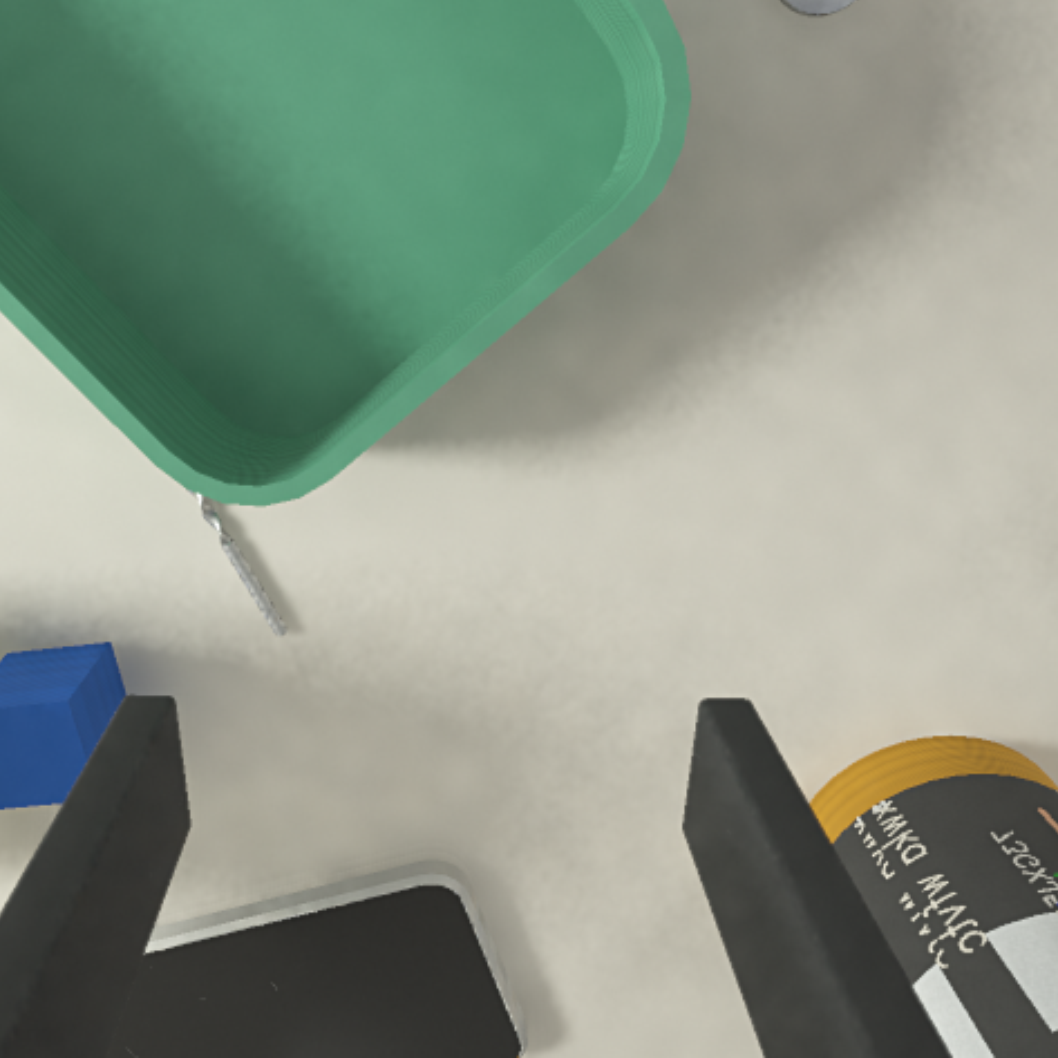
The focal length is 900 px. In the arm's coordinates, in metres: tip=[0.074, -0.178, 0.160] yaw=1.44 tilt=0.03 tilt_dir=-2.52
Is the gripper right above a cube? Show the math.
Cube: at (39, 721)
Where the gripper would land: (445, 501)
Offset right in the picture: about -0.087 m
Offset up in the picture: about -0.043 m
Picture right, in the arm's axes = (cos(yaw), sin(yaw)) = (cos(1.44), sin(1.44)) = (0.130, 0.991)
Picture up, in the arm's axes = (-sin(yaw), cos(yaw)) = (-0.991, 0.130)
Move = offset right * picture right + offset up * picture up = -0.087 * (0.130, 0.991) + (-0.043) * (-0.991, 0.130) = (0.031, -0.092) m
Goal = tip + move = (0.074, -0.178) + (0.031, -0.092) = (0.105, -0.270) m
Length of the move = sqrt(0.031^2 + (-0.092)^2) = 0.097 m
Lined up (within 0.02 m)? 0.097 >= 0.02, so no
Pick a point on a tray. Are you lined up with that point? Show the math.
Tray: at (242, 180)
Where the gripper would land: (445, 501)
Offset right in the picture: about -0.040 m
Offset up in the picture: about 0.066 m
Picture right, in the arm's axes = (cos(yaw), sin(yaw)) = (cos(1.44), sin(1.44)) = (0.130, 0.991)
Picture up, in the arm's axes = (-sin(yaw), cos(yaw)) = (-0.991, 0.130)
Move = offset right * picture right + offset up * picture up = -0.040 * (0.130, 0.991) + 0.066 * (-0.991, 0.130) = (-0.071, -0.031) m
Goal = tip + move = (0.074, -0.178) + (-0.071, -0.031) = (0.003, -0.209) m
Length of the move = sqrt((-0.071)^2 + (-0.031)^2) = 0.077 m
Lined up (within 0.02 m)? 0.077 >= 0.02, so no
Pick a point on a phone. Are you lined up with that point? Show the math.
Phone: at (329, 976)
Where the gripper would land: (445, 501)
Offset right in the picture: about -0.030 m
Offset up in the picture: about -0.133 m
Picture right, in the arm's axes = (cos(yaw), sin(yaw)) = (cos(1.44), sin(1.44)) = (0.130, 0.991)
Picture up, in the arm's axes = (-sin(yaw), cos(yaw)) = (-0.991, 0.130)
Move = offset right * picture right + offset up * picture up = -0.030 * (0.130, 0.991) + (-0.133) * (-0.991, 0.130) = (0.128, -0.047) m
Goal = tip + move = (0.074, -0.178) + (0.128, -0.047) = (0.202, -0.225) m
Length of the move = sqrt(0.128^2 + (-0.047)^2) = 0.136 m
Lined up (within 0.02 m)? 0.136 >= 0.02, so no
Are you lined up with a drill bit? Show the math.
Drill bit: at (242, 569)
Where the gripper would land: (445, 501)
Offset right in the picture: about -0.046 m
Offset up in the picture: about -0.016 m
Picture right, in the arm's axes = (cos(yaw), sin(yaw)) = (cos(1.44), sin(1.44)) = (0.130, 0.991)
Picture up, in the arm's axes = (-sin(yaw), cos(yaw)) = (-0.991, 0.130)
Move = offset right * picture right + offset up * picture up = -0.046 * (0.130, 0.991) + (-0.016) * (-0.991, 0.130) = (0.010, -0.048) m
Goal = tip + move = (0.074, -0.178) + (0.010, -0.048) = (0.084, -0.226) m
Length of the move = sqrt(0.010^2 + (-0.048)^2) = 0.049 m
Lined up (within 0.02 m)? 0.049 >= 0.02, so no
